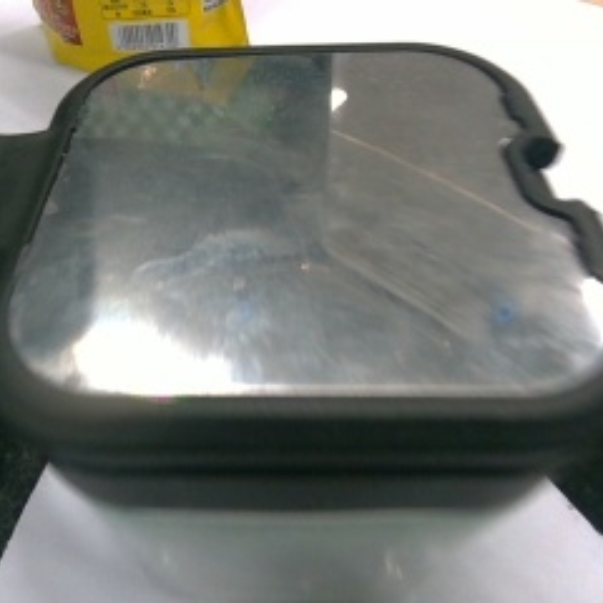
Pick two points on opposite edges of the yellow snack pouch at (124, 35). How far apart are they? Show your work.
Physical size ≈ 9.4 cm
Endpoints: (46, 35), (247, 35)
Size in pixels = 247 - 46 = 201 px
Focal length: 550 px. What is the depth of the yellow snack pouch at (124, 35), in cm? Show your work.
Distance from the camera = focal length × physical size / size in pixels = 550 × 9.4 / 201 = 25.7 cm
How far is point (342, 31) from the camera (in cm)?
27.4
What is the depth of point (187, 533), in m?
0.130
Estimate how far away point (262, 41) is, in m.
0.272
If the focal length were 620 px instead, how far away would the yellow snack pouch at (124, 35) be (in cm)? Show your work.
Distance from the camera = focal length × physical size / size in pixels = 620 × 9.4 / 201 = 29.0 cm
